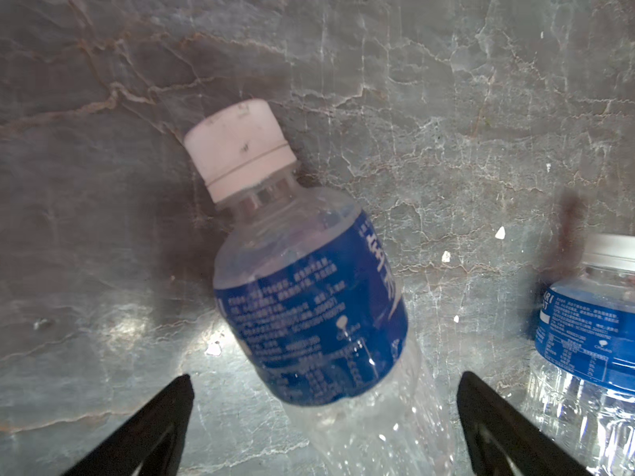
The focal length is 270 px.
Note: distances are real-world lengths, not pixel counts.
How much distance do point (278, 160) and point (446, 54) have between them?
5.11 inches

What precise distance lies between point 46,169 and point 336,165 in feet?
0.381

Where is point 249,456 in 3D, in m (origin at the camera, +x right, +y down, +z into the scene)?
(-0.037, 0.110, 0.146)

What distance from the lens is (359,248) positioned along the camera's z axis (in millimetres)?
80

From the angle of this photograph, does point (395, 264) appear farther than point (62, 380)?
Yes

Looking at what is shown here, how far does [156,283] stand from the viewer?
0.392ft

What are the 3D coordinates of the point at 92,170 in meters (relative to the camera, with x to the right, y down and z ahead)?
(-0.087, -0.024, 0.106)

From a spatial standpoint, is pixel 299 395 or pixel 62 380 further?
pixel 62 380

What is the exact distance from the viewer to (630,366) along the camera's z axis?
15.3 centimetres

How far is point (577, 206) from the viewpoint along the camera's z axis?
0.671 ft

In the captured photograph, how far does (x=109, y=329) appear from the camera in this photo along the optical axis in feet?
0.381

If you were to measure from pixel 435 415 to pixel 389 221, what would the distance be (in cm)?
13.6

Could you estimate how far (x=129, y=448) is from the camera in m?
0.067

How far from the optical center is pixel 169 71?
0.109m

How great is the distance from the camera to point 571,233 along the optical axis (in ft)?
0.680

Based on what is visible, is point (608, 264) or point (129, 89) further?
point (608, 264)

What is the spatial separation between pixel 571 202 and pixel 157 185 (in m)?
0.278

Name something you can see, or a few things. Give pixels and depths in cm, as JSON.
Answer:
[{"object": "counter", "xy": [50, 206], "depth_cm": 10.4}, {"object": "blue-label bottle", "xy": [309, 304], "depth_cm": 7.5}]
